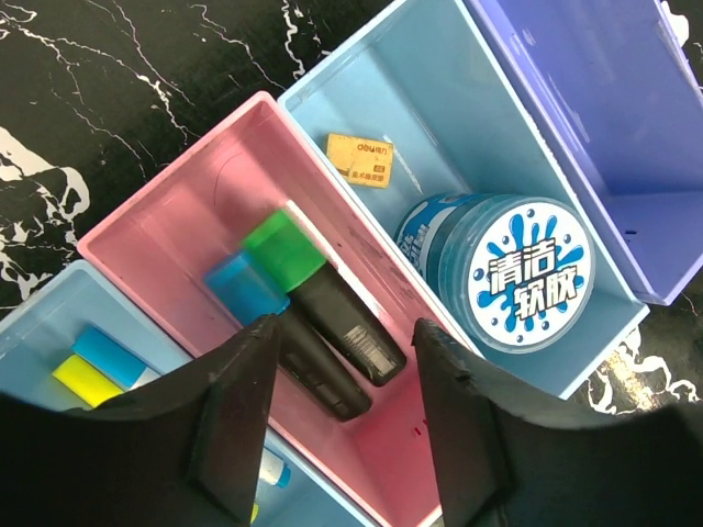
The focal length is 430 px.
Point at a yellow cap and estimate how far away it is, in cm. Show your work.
Pixel: (80, 378)
Edges: (77, 396), (97, 370)
Size in the image = √((97 - 77)² + (396 - 370)²) = 33 px
Real size ≈ 1.4 cm
Distance from the camera = focal length · real size / size in the image = 430 · 1.4 / 33 = 18.2 cm
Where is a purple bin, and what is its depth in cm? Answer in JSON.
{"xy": [593, 99], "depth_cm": 22.2}
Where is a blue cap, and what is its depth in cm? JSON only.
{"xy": [107, 351], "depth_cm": 18.9}
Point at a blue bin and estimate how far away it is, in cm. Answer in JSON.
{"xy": [364, 89], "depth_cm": 20.7}
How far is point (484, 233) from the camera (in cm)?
16.0
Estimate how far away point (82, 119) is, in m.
0.180
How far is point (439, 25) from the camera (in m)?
0.158
